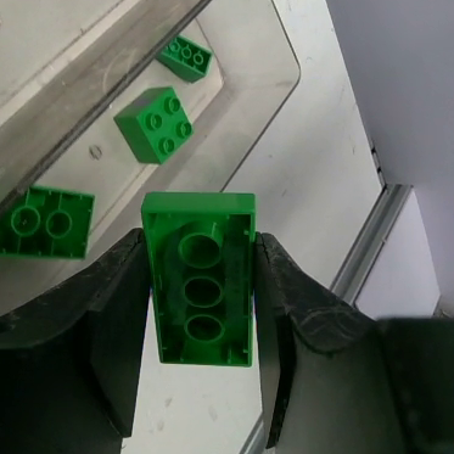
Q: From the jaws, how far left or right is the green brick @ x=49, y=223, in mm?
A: 72 millimetres to the left to line up with the green brick @ x=49, y=223.
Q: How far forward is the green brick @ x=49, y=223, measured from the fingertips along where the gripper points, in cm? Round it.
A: 4 centimetres along the approach axis.
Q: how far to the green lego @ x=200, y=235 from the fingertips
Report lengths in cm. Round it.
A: 2 centimetres.
